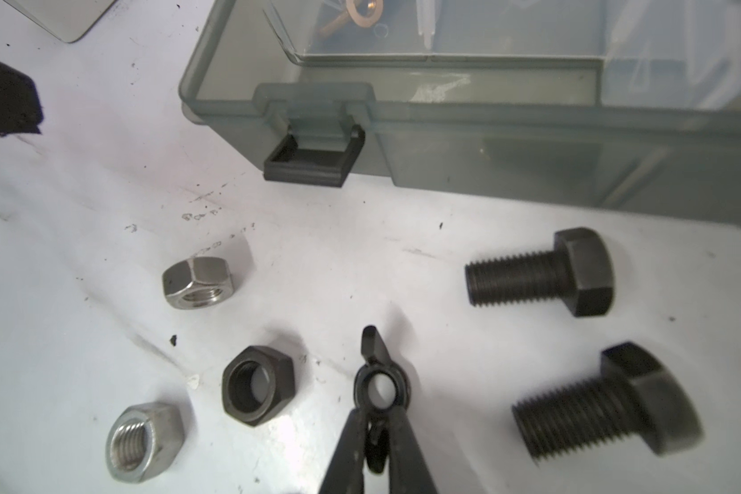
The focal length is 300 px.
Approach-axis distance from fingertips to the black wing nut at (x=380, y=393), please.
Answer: 1.4 centimeters
